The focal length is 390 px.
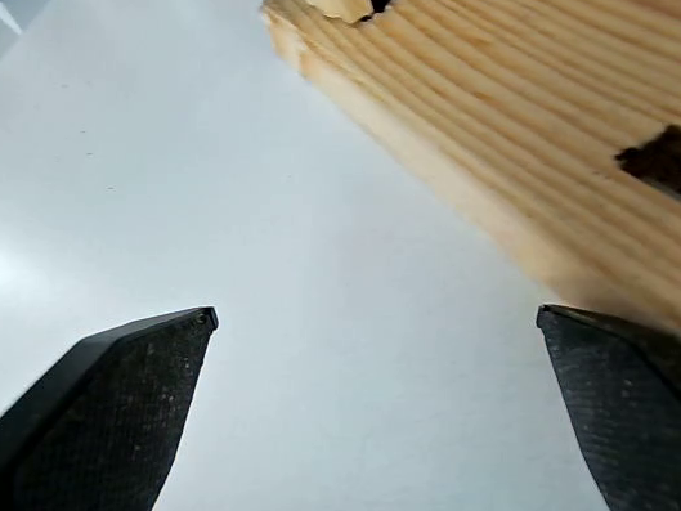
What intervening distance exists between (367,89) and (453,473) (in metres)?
0.13

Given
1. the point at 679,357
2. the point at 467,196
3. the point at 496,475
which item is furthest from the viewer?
the point at 467,196

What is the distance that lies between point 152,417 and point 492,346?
83 millimetres

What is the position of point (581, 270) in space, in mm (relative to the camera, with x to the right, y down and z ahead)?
(58, 4, 92)

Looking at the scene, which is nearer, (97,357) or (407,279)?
(97,357)

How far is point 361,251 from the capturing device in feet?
0.46

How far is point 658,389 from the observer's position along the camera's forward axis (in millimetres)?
55

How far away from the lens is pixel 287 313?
0.455 ft

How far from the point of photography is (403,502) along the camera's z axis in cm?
9.3

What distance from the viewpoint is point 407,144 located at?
0.458 ft

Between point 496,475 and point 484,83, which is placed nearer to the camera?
point 496,475

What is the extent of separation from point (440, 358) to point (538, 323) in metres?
0.03

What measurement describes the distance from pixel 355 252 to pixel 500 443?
0.08 metres

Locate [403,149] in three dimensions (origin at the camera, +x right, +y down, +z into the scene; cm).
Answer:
(2.3, -3.8, 14.5)

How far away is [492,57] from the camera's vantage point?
0.422 ft

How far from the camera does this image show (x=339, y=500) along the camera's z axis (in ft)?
0.33

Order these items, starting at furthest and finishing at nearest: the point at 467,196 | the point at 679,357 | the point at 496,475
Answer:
the point at 467,196, the point at 496,475, the point at 679,357

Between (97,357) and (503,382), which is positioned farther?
(503,382)

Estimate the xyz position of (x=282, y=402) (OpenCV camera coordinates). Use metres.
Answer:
(-0.018, 0.047, 0.122)

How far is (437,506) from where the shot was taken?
0.295 feet

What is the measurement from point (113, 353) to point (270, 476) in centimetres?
6.8

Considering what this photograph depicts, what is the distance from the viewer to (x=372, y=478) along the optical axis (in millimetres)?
99

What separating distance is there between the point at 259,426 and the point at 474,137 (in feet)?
0.36
